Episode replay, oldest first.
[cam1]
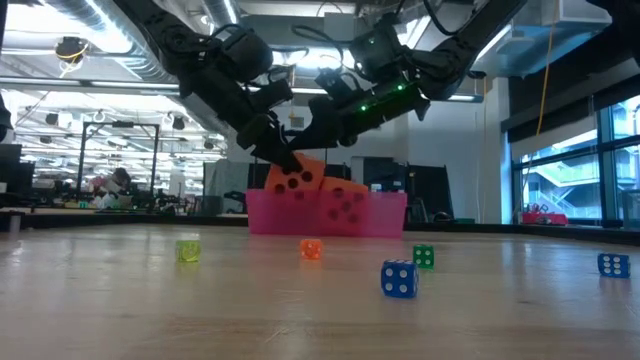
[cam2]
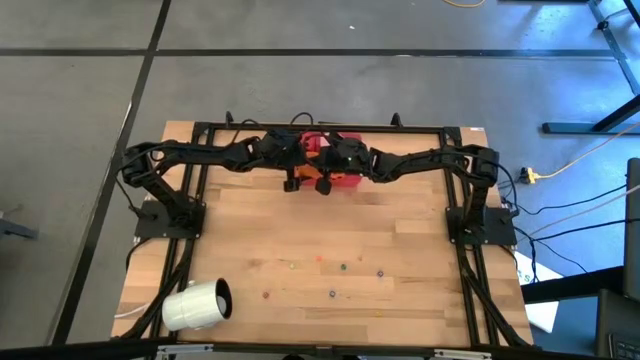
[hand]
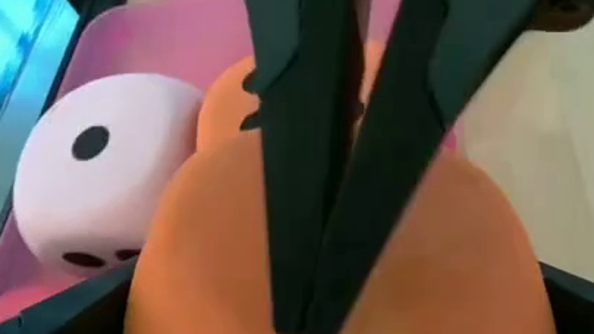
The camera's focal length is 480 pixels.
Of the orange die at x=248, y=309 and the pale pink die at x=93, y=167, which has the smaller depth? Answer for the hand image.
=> the orange die
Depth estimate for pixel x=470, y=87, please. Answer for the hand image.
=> 2.6 inches
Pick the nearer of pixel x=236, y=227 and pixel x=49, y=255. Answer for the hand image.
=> pixel x=236, y=227
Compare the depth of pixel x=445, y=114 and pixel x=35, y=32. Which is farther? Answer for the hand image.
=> pixel x=35, y=32
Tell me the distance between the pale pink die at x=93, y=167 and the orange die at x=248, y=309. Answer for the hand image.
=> 5.2 inches
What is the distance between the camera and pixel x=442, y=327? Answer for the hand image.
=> 3.0 inches
